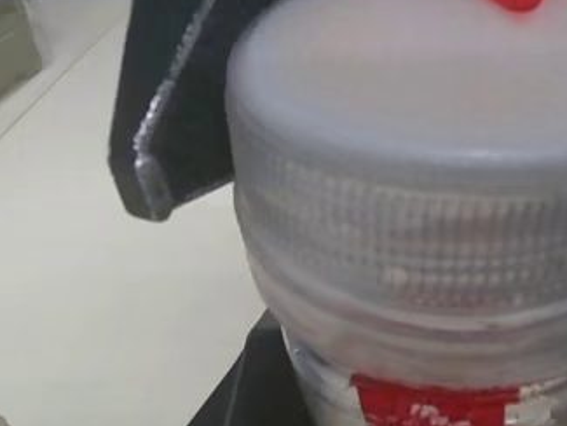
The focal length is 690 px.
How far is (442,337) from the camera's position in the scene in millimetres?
49

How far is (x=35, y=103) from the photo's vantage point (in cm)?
52.4

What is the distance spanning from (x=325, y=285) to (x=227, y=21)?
2.4 centimetres

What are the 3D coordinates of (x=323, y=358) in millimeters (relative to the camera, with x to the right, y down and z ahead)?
(3, 12, 57)

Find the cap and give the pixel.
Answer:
[468,107]

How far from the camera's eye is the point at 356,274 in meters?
0.050

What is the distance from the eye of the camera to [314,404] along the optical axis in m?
0.061

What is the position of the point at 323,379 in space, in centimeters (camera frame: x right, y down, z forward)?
(0.3, 1.4, 5.8)

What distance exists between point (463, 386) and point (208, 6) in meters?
0.037

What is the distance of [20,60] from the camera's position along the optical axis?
0.553 metres

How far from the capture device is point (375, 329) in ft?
0.168

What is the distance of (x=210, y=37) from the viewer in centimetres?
5.8

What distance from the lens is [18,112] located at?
1.684 feet
